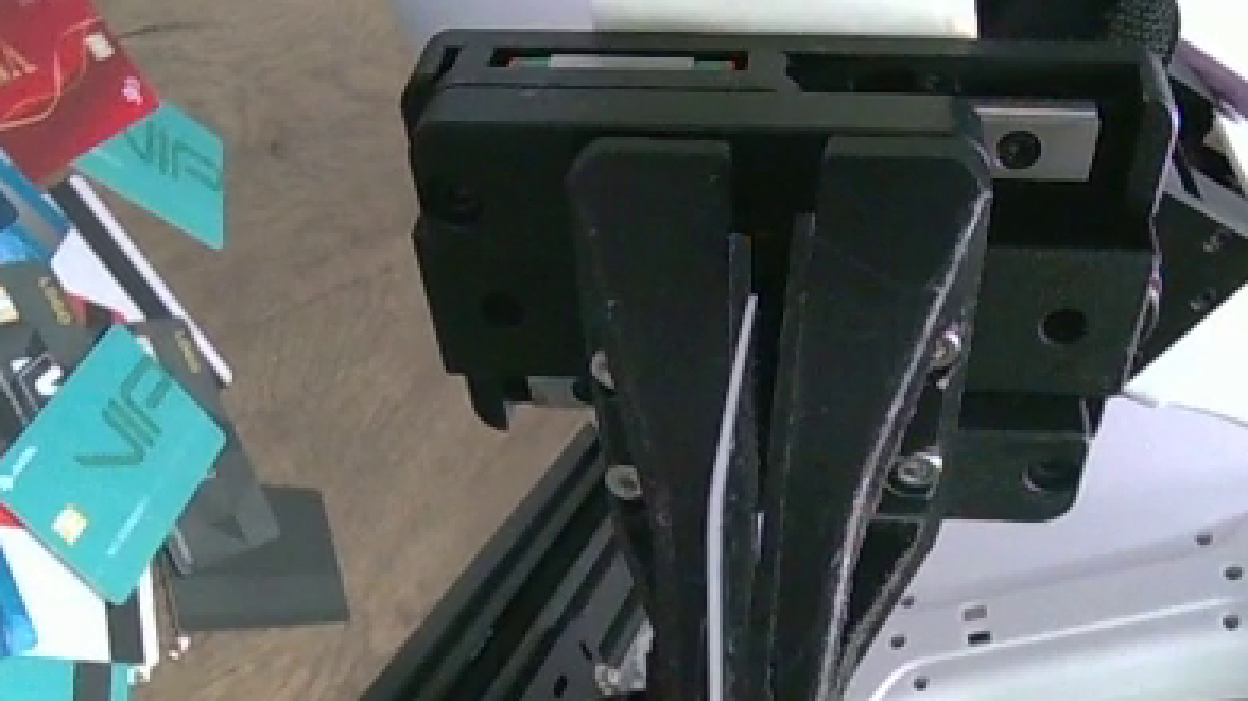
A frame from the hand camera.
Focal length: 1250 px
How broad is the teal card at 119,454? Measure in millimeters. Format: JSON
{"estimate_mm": 53}

